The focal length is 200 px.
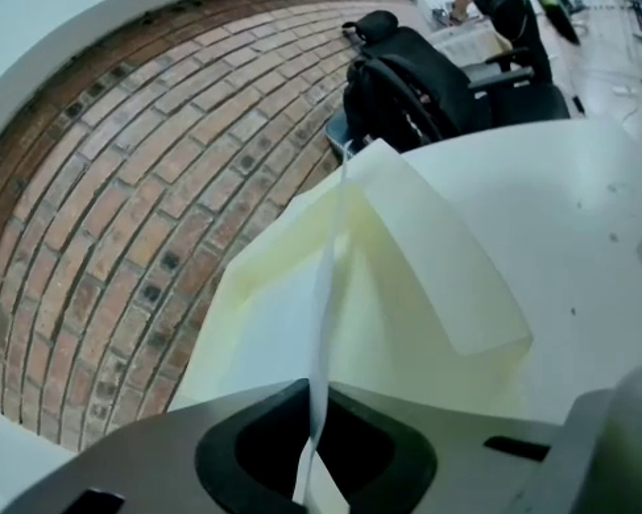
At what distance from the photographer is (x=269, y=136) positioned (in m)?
0.486

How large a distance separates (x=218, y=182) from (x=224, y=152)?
7.8 centimetres

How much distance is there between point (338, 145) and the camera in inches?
23.21

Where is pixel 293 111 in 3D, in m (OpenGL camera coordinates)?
(-0.073, 0.433, -0.530)

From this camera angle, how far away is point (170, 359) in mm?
329

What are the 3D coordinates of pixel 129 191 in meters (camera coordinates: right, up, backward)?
(-0.373, 0.146, -0.294)

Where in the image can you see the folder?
(418,281)

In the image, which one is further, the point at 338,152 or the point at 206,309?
the point at 338,152

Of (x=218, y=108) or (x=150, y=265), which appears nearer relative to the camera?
(x=150, y=265)

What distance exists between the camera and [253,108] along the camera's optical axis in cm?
45.7

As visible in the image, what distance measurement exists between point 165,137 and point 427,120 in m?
0.597

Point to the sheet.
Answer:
[331,268]

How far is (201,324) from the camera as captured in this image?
377 millimetres

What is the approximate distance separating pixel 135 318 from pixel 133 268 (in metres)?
0.104

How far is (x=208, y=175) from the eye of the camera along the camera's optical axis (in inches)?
15.58

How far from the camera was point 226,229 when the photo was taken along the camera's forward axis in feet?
1.383

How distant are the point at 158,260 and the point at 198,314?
0.144m

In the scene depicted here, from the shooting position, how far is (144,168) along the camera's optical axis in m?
0.310

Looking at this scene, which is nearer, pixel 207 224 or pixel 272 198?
pixel 207 224
